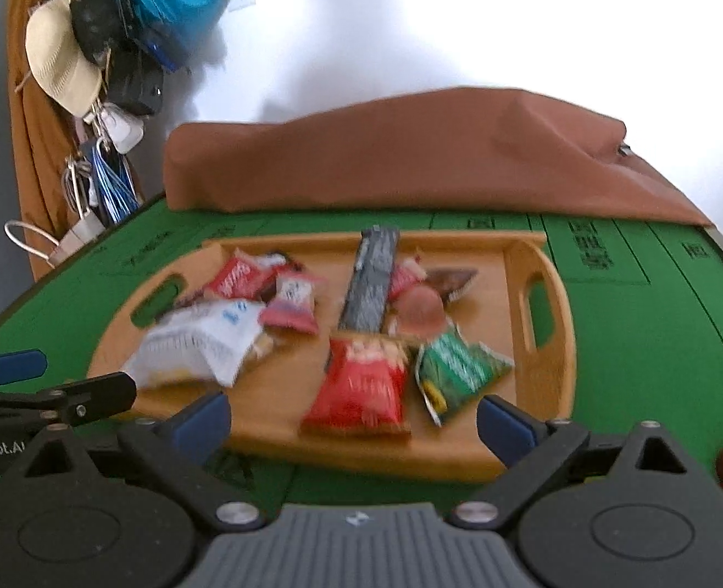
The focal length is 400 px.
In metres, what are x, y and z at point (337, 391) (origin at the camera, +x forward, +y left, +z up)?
(0.218, 0.013, -0.053)

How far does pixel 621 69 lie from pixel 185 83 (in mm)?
1186

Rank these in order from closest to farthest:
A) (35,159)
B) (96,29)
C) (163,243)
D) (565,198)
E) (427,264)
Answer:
(427,264), (565,198), (163,243), (96,29), (35,159)

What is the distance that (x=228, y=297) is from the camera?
1.108 feet

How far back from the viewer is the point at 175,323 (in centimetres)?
28.9

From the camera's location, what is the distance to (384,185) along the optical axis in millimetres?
531

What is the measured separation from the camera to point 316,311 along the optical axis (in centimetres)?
34.1

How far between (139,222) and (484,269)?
63.2 centimetres

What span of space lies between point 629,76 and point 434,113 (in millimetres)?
598

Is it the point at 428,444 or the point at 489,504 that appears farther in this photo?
the point at 428,444

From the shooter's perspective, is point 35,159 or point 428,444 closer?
point 428,444

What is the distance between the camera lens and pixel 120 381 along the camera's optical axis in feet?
0.554

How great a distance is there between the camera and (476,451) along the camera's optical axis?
7.29 inches

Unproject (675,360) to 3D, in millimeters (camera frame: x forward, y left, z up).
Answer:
(238, -235, -49)

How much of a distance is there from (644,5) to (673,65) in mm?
161

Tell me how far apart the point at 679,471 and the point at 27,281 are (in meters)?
1.549

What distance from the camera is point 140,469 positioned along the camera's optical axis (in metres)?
0.070

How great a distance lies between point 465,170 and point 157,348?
424 mm

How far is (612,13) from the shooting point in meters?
0.638

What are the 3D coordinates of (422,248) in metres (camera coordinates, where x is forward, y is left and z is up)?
(0.400, -0.060, 0.045)

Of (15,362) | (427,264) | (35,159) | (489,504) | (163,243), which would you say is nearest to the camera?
(489,504)

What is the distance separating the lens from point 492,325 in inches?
11.60
